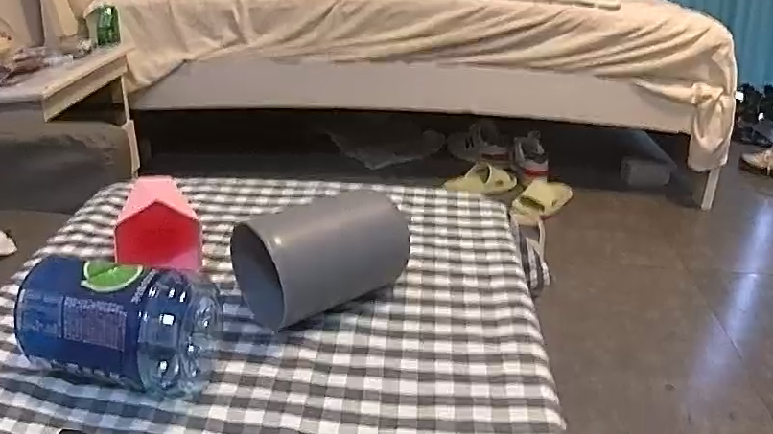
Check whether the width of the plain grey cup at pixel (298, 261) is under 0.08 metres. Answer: yes
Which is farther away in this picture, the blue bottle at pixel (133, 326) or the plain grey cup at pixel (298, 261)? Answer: Probably the plain grey cup.
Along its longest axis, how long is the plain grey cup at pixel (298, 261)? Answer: Somewhere around 0.117 metres.
